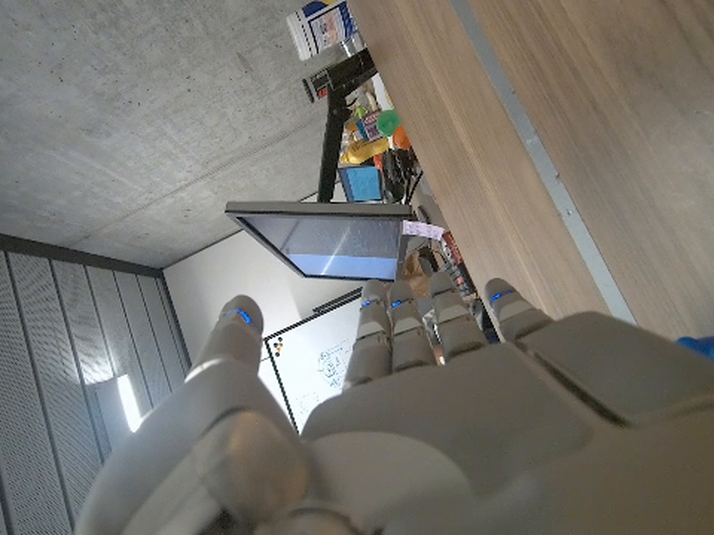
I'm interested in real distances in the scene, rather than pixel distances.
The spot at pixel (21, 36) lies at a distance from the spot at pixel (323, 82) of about 81.6 cm.
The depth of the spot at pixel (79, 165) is 123.6 cm.
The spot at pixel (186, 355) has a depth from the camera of 225.9 cm.
